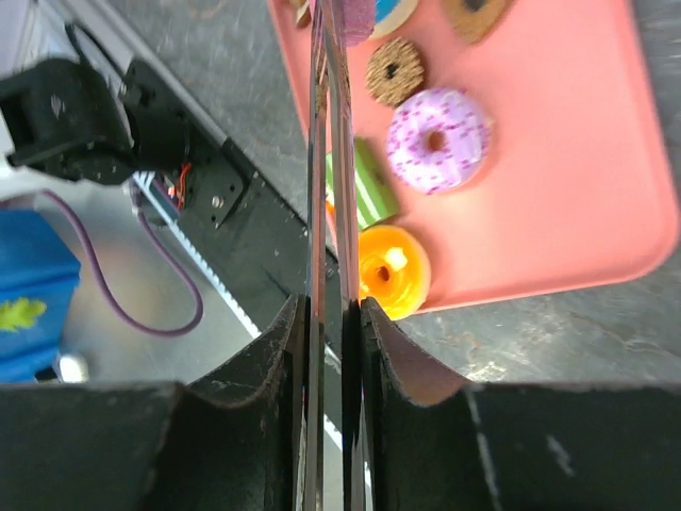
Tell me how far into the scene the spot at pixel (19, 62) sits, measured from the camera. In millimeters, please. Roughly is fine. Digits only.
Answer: 551
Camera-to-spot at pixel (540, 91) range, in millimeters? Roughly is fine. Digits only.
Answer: 261
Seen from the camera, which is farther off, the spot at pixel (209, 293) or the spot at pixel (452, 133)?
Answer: spot at pixel (209, 293)
